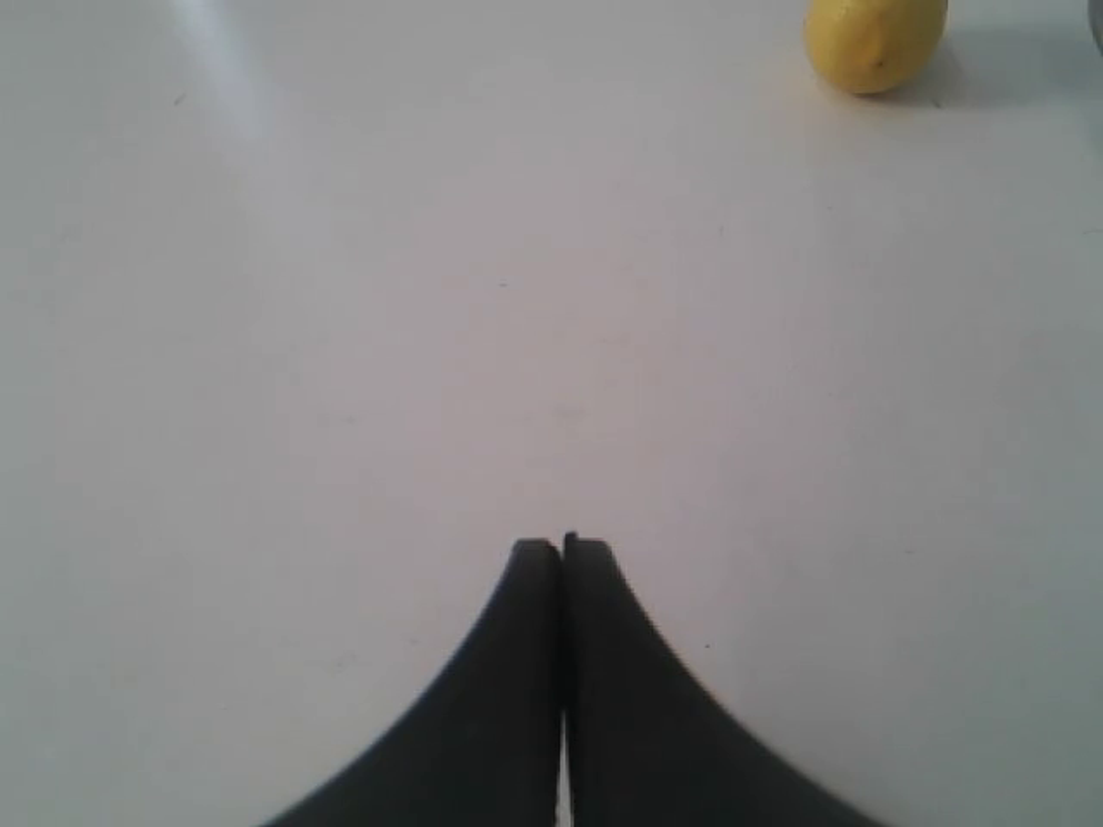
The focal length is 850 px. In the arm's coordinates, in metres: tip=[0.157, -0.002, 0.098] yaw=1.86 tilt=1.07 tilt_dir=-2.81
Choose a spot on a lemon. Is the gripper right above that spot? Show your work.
Lemon: at (867, 47)
Spot straight below the gripper: (585, 803)
Gap right in the image ≈ 0.120 m
Gap up in the image ≈ 0.270 m
Image right, in the arm's axes = (cos(yaw), sin(yaw)) = (cos(1.86), sin(1.86)) = (-0.285, 0.958)
Image up, in the arm's axes = (-sin(yaw), cos(yaw)) = (-0.958, -0.285)
Move = gap right × image right + gap up × image up = 0.120 × (-0.285, 0.958) + 0.270 × (-0.958, -0.285) = (-0.293, 0.038) m
Goal = tip + move = (0.157, -0.002) + (-0.293, 0.038) = (-0.136, 0.036) m
Length of the move = √((-0.293)² + 0.038²) = 0.295 m
Lined up (within 0.02 m)? 0.295 ≥ 0.02, so no
